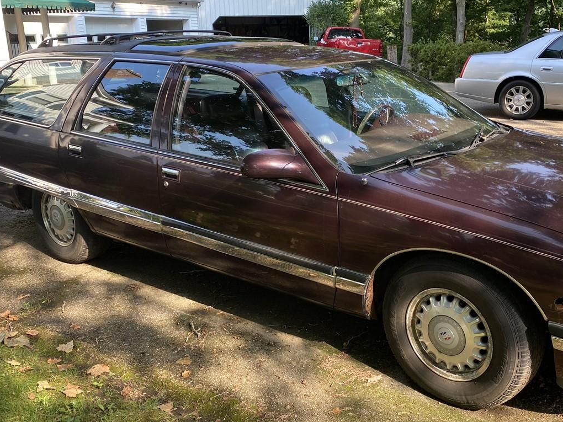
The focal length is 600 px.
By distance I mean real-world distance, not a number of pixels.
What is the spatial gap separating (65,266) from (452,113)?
10.5ft

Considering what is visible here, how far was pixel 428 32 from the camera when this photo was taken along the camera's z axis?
3979 cm

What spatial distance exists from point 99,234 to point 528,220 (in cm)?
307

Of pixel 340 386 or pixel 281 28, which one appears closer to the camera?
pixel 340 386

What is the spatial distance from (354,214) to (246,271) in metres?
0.89

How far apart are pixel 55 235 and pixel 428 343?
322 centimetres

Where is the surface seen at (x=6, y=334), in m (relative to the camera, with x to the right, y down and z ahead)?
(-1.67, 0.76, 3.76)

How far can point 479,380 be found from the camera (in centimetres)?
278

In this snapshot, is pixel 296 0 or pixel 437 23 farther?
pixel 437 23

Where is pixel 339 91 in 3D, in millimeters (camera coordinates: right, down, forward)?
(350, -711, 3606)

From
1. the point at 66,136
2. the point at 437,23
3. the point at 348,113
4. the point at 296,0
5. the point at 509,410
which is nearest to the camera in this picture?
the point at 509,410

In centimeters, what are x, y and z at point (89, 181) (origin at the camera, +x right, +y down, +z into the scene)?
(-132, -20, 424)

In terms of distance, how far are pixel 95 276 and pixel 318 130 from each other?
2356 mm

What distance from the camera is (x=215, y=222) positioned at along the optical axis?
3.57m

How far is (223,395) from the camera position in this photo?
3110 mm

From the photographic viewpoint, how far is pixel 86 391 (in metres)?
3.17

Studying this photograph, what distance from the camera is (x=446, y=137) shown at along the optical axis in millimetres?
3572

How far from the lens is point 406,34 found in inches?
1167

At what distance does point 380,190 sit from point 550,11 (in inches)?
1341

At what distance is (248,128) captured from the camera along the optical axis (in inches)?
138

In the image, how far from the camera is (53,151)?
442cm

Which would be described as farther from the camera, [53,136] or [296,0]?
[296,0]

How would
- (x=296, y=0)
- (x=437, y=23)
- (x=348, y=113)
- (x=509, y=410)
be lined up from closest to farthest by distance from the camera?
(x=509, y=410) < (x=348, y=113) < (x=296, y=0) < (x=437, y=23)
